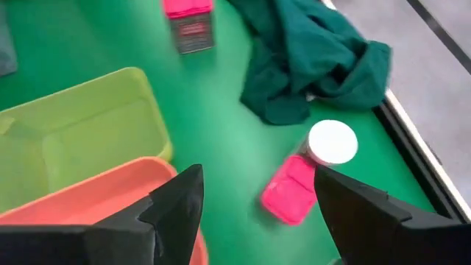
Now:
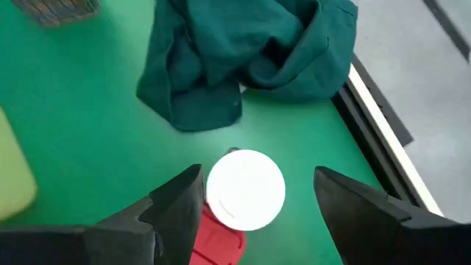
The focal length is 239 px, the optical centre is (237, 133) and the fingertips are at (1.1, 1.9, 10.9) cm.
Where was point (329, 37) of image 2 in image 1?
[372, 66]
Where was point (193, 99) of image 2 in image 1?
[278, 103]
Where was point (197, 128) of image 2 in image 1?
[281, 122]
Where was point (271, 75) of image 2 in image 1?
[334, 88]
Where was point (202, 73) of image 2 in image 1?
[288, 85]
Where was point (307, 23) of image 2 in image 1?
[360, 57]
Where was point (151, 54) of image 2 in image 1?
[252, 73]
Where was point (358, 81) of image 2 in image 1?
[392, 98]
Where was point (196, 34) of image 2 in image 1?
[290, 59]
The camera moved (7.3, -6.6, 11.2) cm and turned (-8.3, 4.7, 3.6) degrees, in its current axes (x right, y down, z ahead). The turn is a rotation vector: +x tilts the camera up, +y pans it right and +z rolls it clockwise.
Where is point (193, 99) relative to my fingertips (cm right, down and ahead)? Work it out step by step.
Same point in image 1: (278, 103)
Lens distortion: small
Corrected for the turn = (278, 103) rotated by (8.3, -4.7, -3.6) degrees = (256, 65)
Parallax in x = 256 - 193 = 63 px
Pixels from centre = 256 - 237 = 19 px
Depth = (focal length * move right - pixels from centre * move ahead) / parallax = (239 * 7.3 - 19 * 11.2) / 63 = (1744.7 - 212.8) / 63 = 1531.9 / 63 = 24.3 cm
Right of the camera = (x - centre x) * depth / focal length = (193 - 237) * 24.3 / 239 = -4.5 cm
Down from the camera = (y - centre y) * depth / focal length = (99 - 133) * 24.3 / 239 = -3.5 cm
From the fingertips = (right, down, depth) - fingertips = (-4.5, -3.5, 24.3) - (1.1, 1.9, 10.9) = (-5.6, -5.4, 13.4) cm
Is that point where the fingertips would close? no
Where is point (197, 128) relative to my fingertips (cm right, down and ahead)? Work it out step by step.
Same point in image 1: (281, 122)
Lens distortion: small
Corrected for the turn = (281, 122) rotated by (8.3, -4.7, -3.6) degrees = (260, 85)
Parallax in x = 260 - 197 = 63 px
Pixels from centre = 260 - 237 = 23 px
Depth = (focal length * move right - pixels from centre * move ahead) / parallax = (239 * 7.3 - 23 * 11.2) / 63 = (1744.7 - 257.6) / 63 = 1487.1 / 63 = 23.6 cm
Right of the camera = (x - centre x) * depth / focal length = (197 - 237) * 23.6 / 239 = -3.9 cm
Down from the camera = (y - centre y) * depth / focal length = (128 - 133) * 23.6 / 239 = -0.5 cm
From the fingertips = (right, down, depth) - fingertips = (-3.9, -0.5, 23.6) - (1.1, 1.9, 10.9) = (-5.0, -2.4, 12.7) cm
Is that point where the fingertips would close? no
